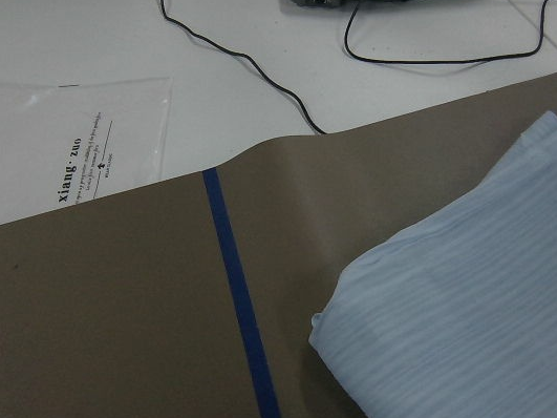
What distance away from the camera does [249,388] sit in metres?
0.26

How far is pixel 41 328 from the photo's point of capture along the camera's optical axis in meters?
0.29

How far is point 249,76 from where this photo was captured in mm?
575

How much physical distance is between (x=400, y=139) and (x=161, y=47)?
0.39 m

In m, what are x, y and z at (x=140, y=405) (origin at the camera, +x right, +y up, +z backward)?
(-0.073, -0.103, -0.256)

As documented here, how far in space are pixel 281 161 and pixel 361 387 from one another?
0.17 metres

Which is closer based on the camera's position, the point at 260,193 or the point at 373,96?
the point at 260,193

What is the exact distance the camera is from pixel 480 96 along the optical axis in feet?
1.19

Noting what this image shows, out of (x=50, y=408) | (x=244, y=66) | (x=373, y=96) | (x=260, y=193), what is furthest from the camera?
(x=244, y=66)

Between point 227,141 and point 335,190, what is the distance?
217 millimetres

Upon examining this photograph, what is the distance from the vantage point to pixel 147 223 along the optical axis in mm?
328

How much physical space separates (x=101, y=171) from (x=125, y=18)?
28.2 centimetres

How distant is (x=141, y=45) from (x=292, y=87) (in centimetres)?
21.7

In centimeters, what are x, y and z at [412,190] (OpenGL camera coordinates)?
(8.9, 1.2, -32.1)

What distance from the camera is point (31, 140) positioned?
0.54m

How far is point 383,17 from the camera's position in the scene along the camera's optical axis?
0.61m

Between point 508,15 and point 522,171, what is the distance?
1.269 ft

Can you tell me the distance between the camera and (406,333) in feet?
0.80

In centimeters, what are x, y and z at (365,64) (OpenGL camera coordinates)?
(10.0, 16.6, -56.3)

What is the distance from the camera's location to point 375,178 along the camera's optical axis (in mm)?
329

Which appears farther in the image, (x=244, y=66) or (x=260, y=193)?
(x=244, y=66)

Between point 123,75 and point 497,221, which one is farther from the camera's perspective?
point 123,75

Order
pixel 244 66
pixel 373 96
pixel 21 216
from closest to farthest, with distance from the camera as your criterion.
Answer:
pixel 21 216, pixel 373 96, pixel 244 66
